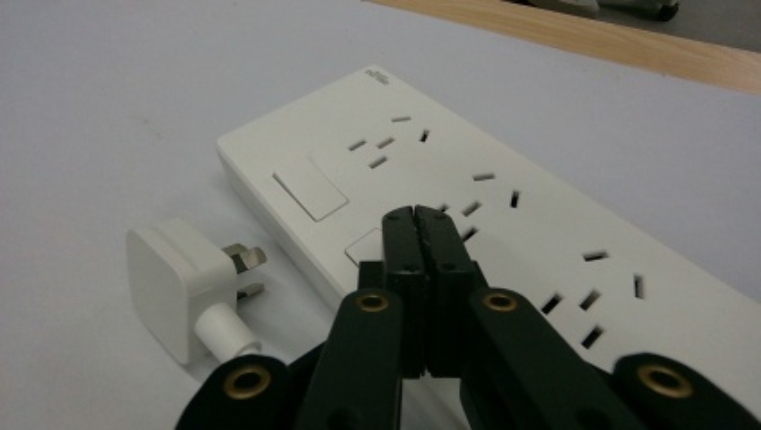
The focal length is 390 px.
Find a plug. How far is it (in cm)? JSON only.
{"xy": [183, 271], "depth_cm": 10.2}
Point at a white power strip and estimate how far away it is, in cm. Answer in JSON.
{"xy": [363, 151], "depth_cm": 14.9}
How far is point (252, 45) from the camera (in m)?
0.25
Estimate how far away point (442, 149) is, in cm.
14.8
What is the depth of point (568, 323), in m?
0.10
